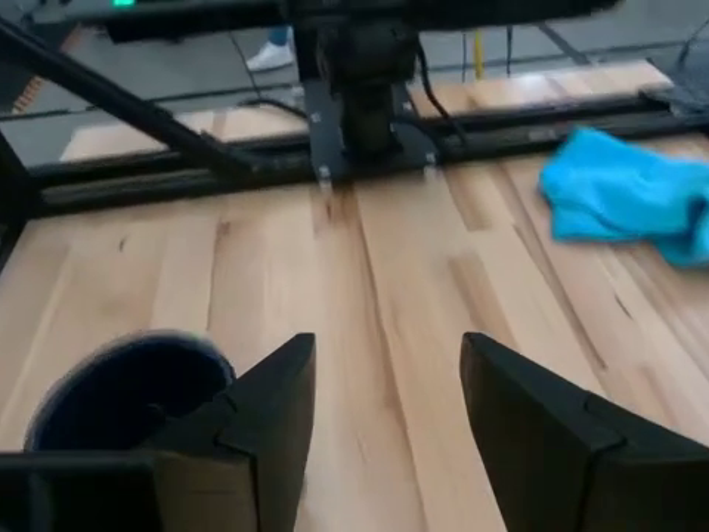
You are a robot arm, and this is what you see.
**Question:** What's the camera's distance to the surface at (548, 116)?
A: 1.556 m B: 0.548 m C: 0.326 m D: 0.924 m
**Answer:** B: 0.548 m

**Question:** Is it more than 0.3 m from the camera to the surface at (406, 139)?
A: Yes B: No
**Answer:** A: Yes

**Question:** Tell me if the surface at (694, 449) is beyond 0.1 m from the camera.
A: No B: Yes
**Answer:** A: No

